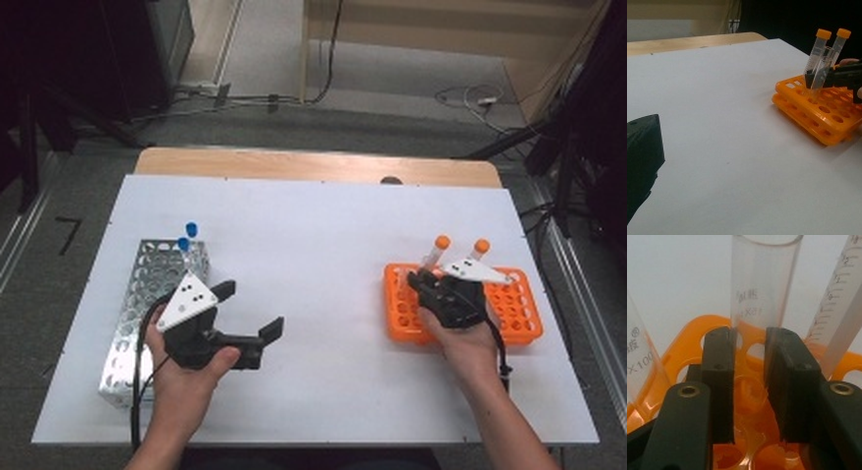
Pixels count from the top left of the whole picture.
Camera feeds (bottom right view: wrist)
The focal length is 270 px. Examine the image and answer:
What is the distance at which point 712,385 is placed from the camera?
2.97 inches

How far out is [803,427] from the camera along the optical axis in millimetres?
82

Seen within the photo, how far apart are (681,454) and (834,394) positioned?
0.141 feet

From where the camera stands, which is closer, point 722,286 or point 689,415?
point 689,415

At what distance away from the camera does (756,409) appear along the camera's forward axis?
0.093m

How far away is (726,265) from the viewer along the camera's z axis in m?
0.248

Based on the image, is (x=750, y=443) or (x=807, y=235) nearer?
(x=750, y=443)

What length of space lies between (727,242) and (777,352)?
0.219m

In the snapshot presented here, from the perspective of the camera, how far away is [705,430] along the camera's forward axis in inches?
2.29

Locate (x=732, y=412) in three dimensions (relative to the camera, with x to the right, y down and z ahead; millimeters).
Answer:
(-4, 18, 78)

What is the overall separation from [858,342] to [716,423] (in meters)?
0.143

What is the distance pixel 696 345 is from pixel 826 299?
6.4cm

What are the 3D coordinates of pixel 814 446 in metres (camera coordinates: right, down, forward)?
(0.020, 0.027, 0.079)

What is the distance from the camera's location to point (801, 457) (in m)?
0.083

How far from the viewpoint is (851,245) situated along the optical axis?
0.256ft

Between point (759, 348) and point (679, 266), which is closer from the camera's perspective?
point (759, 348)

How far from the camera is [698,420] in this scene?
0.201ft
